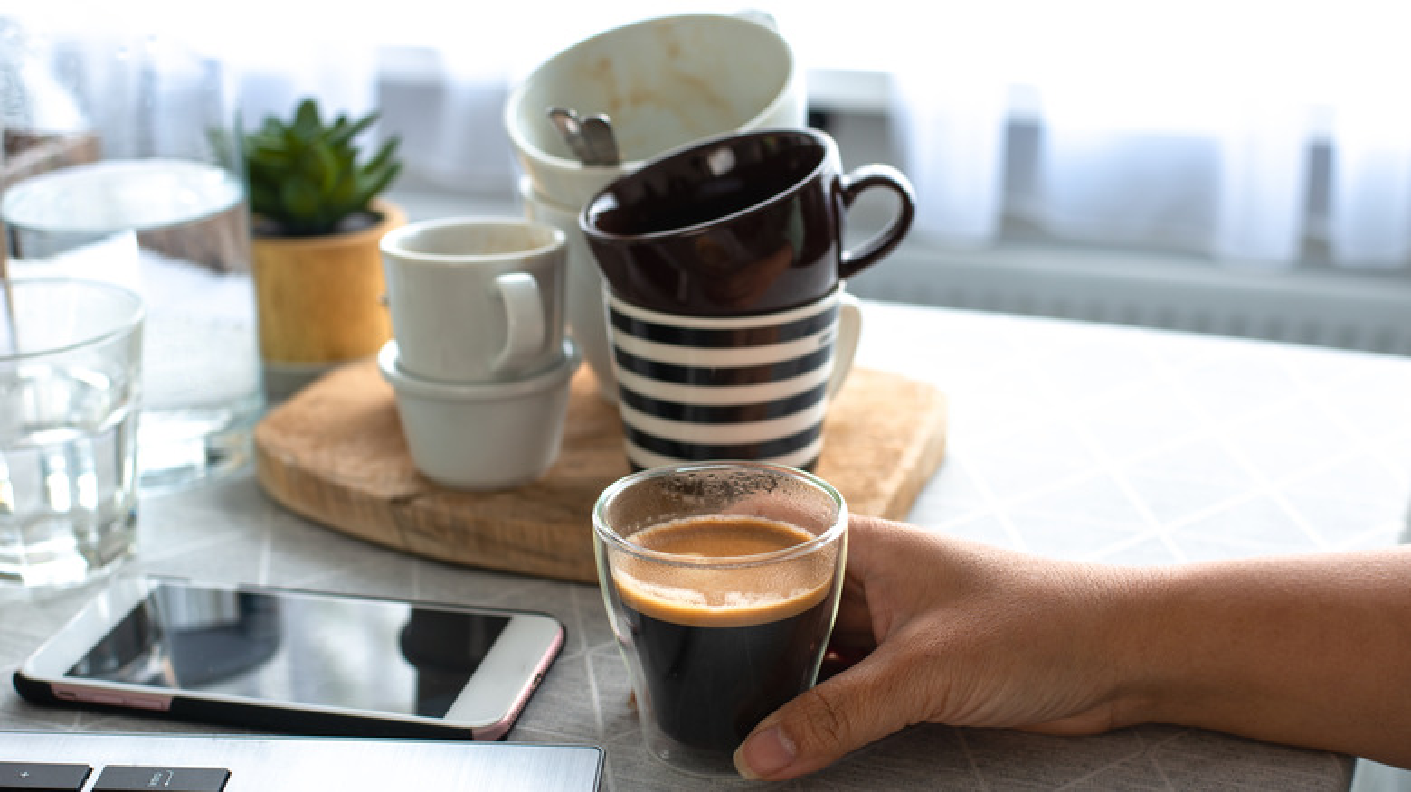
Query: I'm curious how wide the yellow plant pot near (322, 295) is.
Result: 2.8 in
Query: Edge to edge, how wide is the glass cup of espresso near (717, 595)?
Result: 2.8 in
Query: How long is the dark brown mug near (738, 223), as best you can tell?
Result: 4.4 in
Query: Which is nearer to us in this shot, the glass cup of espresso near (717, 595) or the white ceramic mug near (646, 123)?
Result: The glass cup of espresso
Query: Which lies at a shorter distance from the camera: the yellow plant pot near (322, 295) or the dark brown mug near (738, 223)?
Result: The dark brown mug
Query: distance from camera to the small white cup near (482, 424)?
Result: 29.3 in
